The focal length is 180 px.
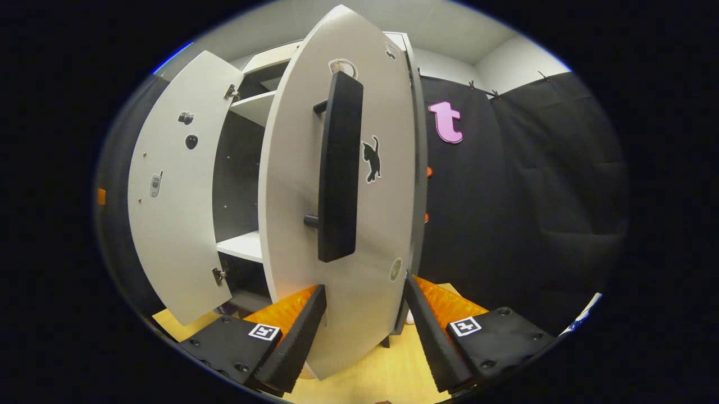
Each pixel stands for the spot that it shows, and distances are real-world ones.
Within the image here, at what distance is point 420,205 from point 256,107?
0.545 m

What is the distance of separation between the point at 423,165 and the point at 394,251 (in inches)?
7.44

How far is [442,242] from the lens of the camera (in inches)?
34.29

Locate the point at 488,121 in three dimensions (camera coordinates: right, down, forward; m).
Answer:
(0.799, -0.600, 0.777)

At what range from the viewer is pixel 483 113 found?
77.8cm

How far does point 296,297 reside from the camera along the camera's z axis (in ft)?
0.375

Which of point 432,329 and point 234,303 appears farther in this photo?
point 234,303

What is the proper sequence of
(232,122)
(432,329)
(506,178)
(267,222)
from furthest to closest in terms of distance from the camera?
1. (506,178)
2. (232,122)
3. (267,222)
4. (432,329)

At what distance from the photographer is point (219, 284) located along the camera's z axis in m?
0.357

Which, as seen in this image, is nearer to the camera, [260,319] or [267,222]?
[260,319]

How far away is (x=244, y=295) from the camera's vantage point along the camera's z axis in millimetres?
441

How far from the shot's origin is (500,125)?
756mm

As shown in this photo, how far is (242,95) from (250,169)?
30.5 cm

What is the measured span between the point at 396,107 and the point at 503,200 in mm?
967

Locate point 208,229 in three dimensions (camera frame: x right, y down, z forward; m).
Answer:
(-0.393, 0.068, 0.339)

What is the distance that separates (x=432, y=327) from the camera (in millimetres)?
69

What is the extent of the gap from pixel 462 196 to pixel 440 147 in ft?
1.034

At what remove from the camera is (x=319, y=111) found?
0.439 feet

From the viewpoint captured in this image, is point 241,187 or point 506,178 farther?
point 506,178

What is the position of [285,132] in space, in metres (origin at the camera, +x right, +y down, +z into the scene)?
(-0.056, -0.062, 0.115)

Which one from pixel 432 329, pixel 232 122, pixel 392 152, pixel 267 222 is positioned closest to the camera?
pixel 432 329

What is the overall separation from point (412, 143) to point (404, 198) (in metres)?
0.123

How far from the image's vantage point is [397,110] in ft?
0.833
